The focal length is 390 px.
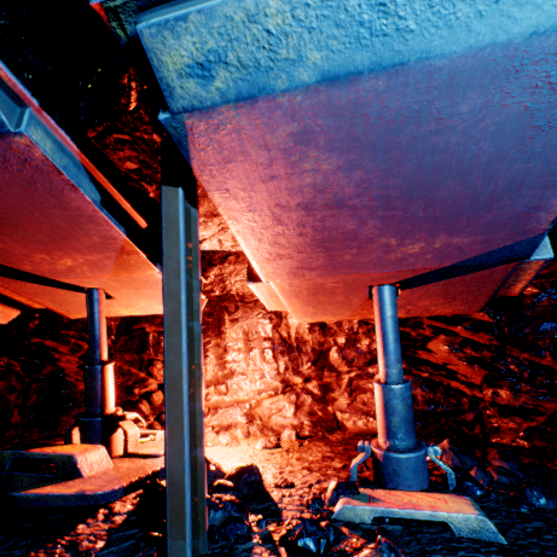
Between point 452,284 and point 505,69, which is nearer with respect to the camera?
point 505,69

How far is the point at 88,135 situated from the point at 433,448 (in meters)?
3.05

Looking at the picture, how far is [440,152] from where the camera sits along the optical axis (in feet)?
5.41

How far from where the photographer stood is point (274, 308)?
11.3 ft

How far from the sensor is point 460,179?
5.90 ft

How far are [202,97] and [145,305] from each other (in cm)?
289

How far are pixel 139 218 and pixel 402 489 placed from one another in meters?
2.66

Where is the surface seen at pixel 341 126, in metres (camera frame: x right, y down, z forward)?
(0.24, -0.59, 1.52)

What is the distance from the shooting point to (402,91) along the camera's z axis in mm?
1383

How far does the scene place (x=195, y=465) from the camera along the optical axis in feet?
6.05

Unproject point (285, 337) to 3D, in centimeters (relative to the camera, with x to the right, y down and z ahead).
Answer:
(8, 81, 527)

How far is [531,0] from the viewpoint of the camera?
115cm

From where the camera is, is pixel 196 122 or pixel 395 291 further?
pixel 395 291

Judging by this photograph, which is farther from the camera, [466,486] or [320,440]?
[320,440]

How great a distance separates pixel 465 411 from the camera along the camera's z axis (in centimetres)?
475

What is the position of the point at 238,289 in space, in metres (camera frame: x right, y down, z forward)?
(-0.56, 0.15, 5.32)

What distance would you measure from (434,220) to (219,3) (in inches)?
56.9

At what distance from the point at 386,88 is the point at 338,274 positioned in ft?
4.79

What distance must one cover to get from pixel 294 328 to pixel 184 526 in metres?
3.63

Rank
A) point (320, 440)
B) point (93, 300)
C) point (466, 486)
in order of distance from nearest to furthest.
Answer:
point (466, 486), point (93, 300), point (320, 440)

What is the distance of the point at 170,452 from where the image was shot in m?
1.75

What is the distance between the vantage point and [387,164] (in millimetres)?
1713

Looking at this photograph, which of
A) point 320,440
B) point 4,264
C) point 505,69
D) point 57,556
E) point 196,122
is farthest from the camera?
point 320,440
